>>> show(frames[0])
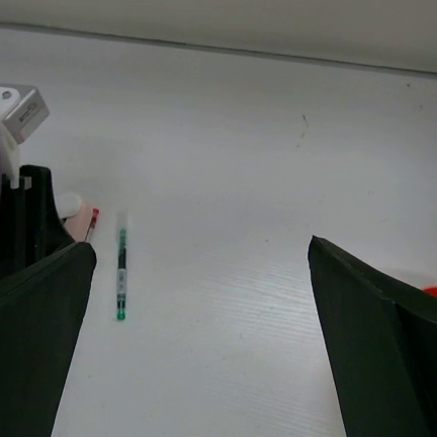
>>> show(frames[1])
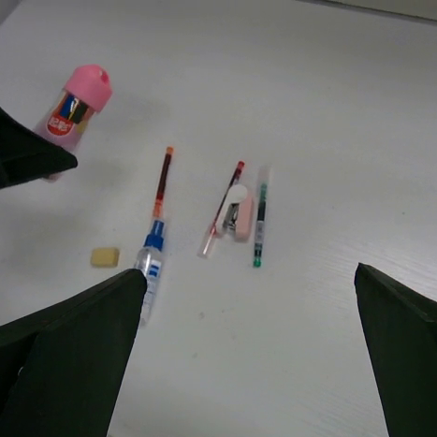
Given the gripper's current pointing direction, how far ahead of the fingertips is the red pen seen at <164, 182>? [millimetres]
Roughly 299 millimetres ahead of the tips.
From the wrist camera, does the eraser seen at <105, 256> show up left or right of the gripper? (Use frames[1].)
The answer is left.
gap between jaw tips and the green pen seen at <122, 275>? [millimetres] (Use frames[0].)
About 353 millimetres straight-line.
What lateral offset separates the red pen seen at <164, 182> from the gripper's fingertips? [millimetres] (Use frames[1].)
130 millimetres to the left or so.
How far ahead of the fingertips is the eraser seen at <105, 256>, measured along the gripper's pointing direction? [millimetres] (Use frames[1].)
Roughly 200 millimetres.
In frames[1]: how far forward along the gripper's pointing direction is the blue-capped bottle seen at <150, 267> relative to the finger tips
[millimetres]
173 millimetres forward.
